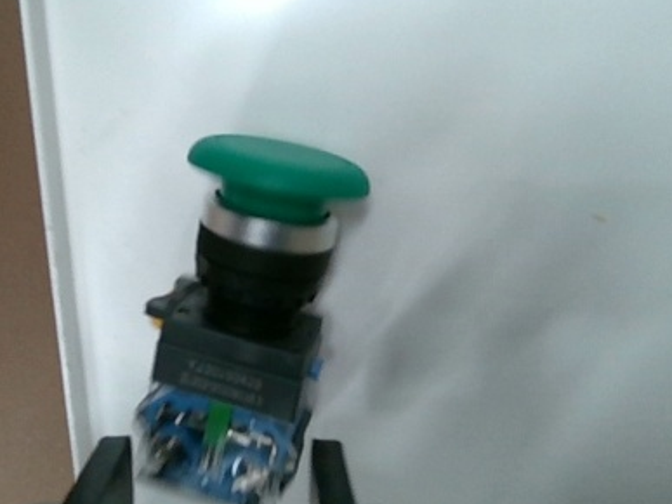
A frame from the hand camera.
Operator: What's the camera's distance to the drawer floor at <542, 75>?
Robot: About 16 centimeters.
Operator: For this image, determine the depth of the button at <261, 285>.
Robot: About 14 centimeters.
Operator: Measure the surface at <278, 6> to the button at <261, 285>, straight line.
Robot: About 7 centimeters.
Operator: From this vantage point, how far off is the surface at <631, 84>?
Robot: About 16 centimeters.
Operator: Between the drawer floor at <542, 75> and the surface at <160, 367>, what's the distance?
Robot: About 11 centimeters.
